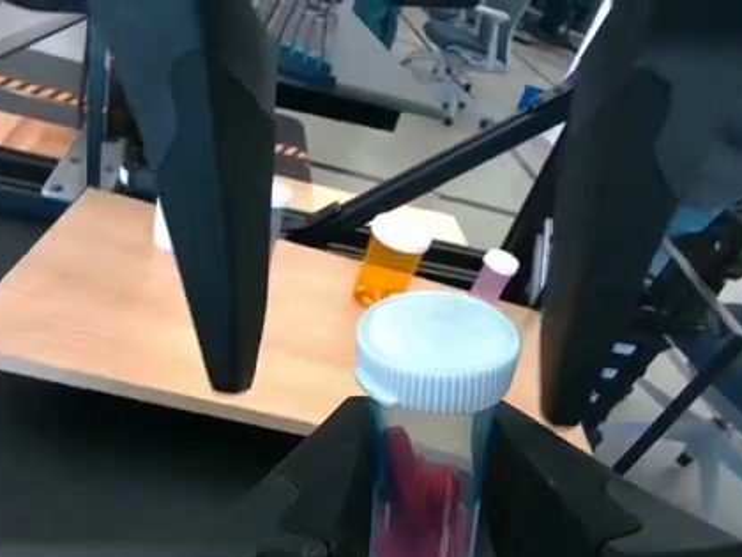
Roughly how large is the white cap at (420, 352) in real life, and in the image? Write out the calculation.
Real size ≈ 2.4 cm
Edges: (357, 352), (518, 352)
Apparent size = 518 - 357 = 161 px
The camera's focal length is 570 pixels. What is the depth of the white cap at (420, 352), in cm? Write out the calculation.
Depth = focal length · real size / apparent size = 570 · 2.4 / 161 = 8.5 cm
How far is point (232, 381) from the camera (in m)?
0.10
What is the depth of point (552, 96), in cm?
49.0
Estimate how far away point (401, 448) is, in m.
0.09
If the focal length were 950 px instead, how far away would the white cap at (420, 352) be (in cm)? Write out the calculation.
Depth = focal length · real size / apparent size = 950 · 2.4 / 161 = 14.2 cm
